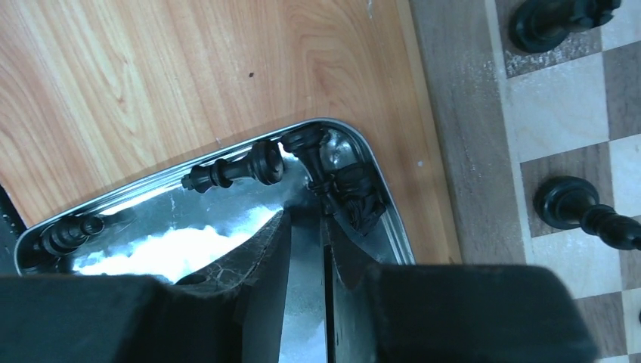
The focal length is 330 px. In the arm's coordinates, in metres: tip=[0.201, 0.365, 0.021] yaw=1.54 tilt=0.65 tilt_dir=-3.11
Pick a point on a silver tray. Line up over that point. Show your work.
Silver tray: pixel (174, 228)
Where the gripper would land: (306, 213)
Error right in the picture: about -0.068 m
Error up in the picture: about -0.010 m
Picture right, in the arm's axes = (cos(yaw), sin(yaw)) = (cos(1.54), sin(1.54)) = (0.031, 1.000)
Picture up, in the arm's axes = (-sin(yaw), cos(yaw)) = (-1.000, 0.031)
Move = error right * picture right + error up * picture up = -0.068 * (0.031, 1.000) + (-0.010) * (-1.000, 0.031) = (0.008, -0.068) m
New position = tip + move = (0.201, 0.365) + (0.008, -0.068) = (0.209, 0.297) m
Distance to move = sqrt(0.008^2 + (-0.068)^2) = 0.068 m
Lined up before moving (within 0.02 m)? 0.068 >= 0.02, so no
